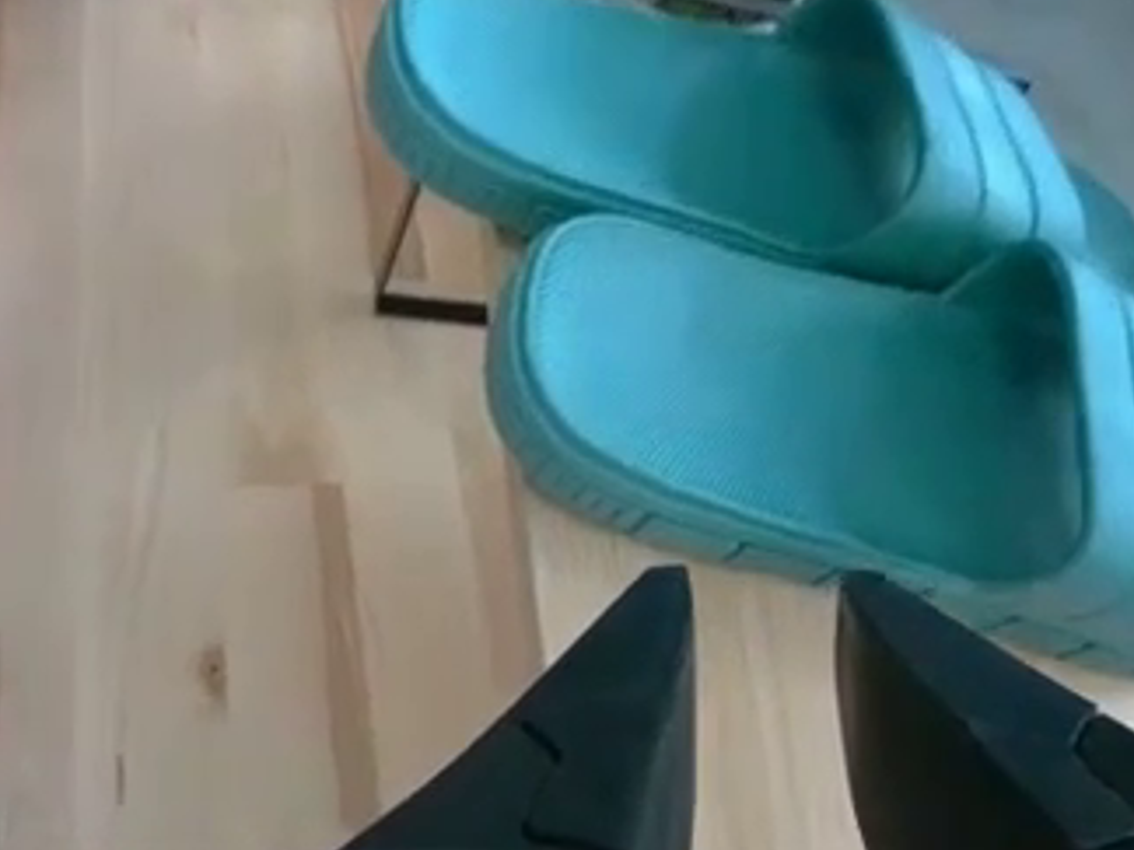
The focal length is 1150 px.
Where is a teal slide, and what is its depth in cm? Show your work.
Pixel: (817, 141)
Opposite edges: (373, 67), (1057, 157)
Apparent size = √((1057 − 373)² + (157 − 67)²) = 690 px
True size ≈ 20.0 cm
Distance = focal length × true size ÷ apparent size = 1150 × 20.0 ÷ 690 = 33.3 cm
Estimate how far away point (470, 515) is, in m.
0.43
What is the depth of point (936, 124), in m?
0.31
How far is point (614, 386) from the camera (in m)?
0.27
